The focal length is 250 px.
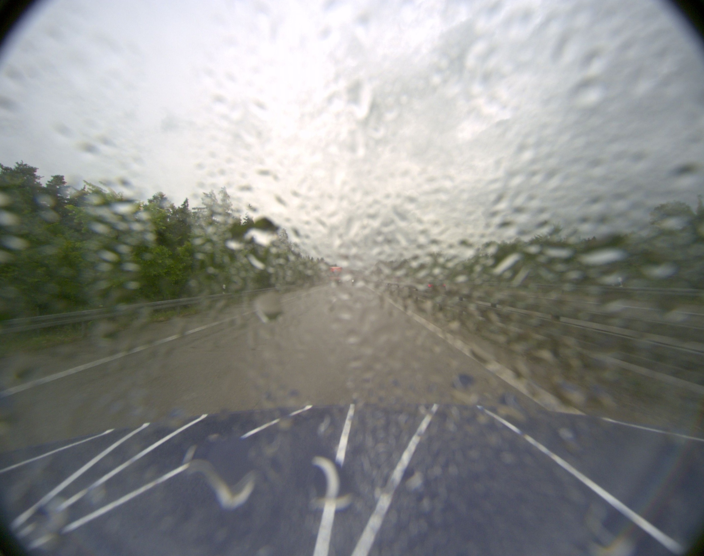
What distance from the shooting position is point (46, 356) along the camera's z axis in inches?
240

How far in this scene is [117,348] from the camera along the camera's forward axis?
6.46m

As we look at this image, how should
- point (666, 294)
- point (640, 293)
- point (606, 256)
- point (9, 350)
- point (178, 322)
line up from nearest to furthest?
1. point (9, 350)
2. point (178, 322)
3. point (666, 294)
4. point (640, 293)
5. point (606, 256)

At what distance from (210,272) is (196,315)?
8673 mm

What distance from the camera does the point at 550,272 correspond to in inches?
950

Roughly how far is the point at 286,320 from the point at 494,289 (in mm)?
25563

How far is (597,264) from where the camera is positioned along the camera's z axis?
1932 cm

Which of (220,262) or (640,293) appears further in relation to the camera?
(220,262)

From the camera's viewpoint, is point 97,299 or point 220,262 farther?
point 220,262

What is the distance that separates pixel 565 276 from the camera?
22.8 metres

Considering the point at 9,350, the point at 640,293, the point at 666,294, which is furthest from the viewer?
the point at 640,293

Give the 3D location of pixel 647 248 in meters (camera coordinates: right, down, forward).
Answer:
(17.93, -2.00, 15.09)

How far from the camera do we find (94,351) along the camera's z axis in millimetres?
6395

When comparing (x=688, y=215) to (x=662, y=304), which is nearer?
(x=662, y=304)

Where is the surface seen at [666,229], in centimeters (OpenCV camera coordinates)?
(1909, -313, 1505)

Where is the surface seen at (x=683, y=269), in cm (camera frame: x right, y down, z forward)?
(1830, -64, 1370)

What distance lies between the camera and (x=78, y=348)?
21.9ft

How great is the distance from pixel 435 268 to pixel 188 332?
186 feet

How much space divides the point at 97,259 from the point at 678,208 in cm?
3115

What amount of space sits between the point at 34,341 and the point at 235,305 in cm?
939

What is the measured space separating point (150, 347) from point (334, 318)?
5724mm

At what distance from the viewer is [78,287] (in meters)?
10.5

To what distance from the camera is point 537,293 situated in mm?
21370
